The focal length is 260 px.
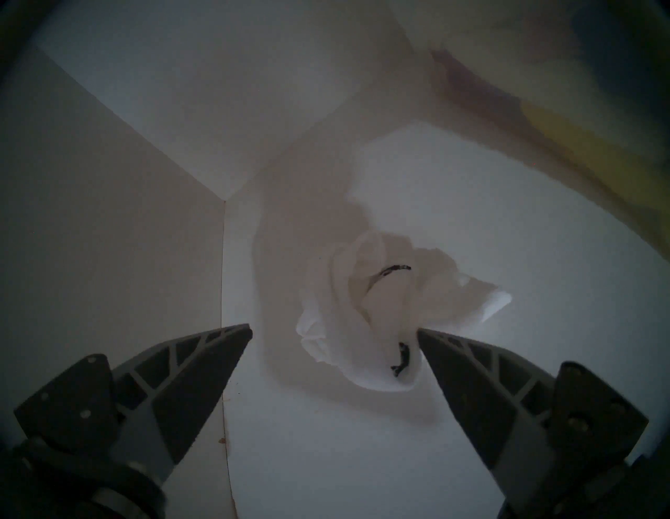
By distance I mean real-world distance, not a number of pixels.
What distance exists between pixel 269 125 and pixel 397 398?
410mm

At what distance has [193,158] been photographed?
0.389 meters

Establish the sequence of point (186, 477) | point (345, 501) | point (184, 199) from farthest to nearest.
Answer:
point (184, 199), point (186, 477), point (345, 501)

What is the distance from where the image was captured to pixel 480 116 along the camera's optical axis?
22.4 centimetres

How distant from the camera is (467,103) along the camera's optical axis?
0.769 feet

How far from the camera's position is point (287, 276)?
26.9cm

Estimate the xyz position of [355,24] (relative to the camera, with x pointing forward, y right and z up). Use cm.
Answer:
(31.9, 3.1, 33.9)

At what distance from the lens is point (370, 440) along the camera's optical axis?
5.81 inches

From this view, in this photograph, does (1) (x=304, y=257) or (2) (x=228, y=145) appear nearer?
(1) (x=304, y=257)

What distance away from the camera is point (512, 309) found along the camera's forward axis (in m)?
0.140

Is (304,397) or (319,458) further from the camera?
(304,397)

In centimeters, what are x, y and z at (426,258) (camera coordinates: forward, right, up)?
(18.3, 6.8, 0.0)

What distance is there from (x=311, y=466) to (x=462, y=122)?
0.322m

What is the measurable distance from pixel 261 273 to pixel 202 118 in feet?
0.859

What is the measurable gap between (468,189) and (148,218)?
345 mm

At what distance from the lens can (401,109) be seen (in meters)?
0.300

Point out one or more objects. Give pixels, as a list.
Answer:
- socks (380, 308)

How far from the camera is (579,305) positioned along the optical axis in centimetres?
11.9
